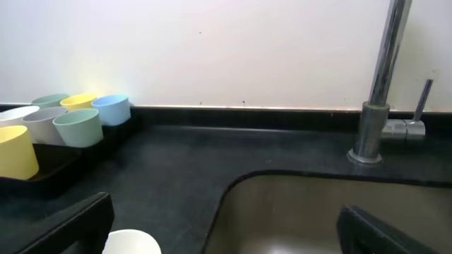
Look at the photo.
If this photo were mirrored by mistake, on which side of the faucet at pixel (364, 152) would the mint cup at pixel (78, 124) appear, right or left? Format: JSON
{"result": "right"}

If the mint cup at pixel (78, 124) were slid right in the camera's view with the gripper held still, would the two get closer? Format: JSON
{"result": "yes"}

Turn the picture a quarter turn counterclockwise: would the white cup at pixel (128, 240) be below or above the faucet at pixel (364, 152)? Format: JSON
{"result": "below"}

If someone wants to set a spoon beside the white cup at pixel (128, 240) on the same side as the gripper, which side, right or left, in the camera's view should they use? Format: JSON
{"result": "right"}

